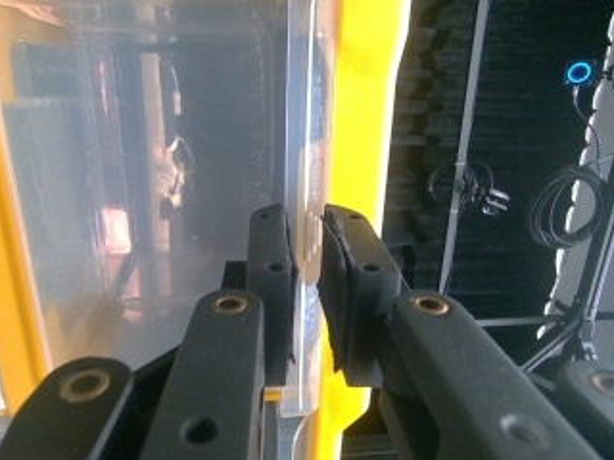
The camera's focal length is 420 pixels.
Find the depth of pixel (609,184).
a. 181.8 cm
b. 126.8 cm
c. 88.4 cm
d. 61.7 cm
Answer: b
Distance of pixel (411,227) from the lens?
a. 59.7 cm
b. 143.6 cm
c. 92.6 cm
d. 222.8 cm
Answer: d
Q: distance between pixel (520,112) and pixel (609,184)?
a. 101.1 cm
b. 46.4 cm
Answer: a
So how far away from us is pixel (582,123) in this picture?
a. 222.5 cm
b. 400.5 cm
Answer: a
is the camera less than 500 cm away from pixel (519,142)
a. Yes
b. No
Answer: a
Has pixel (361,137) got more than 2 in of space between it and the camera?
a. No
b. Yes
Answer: b
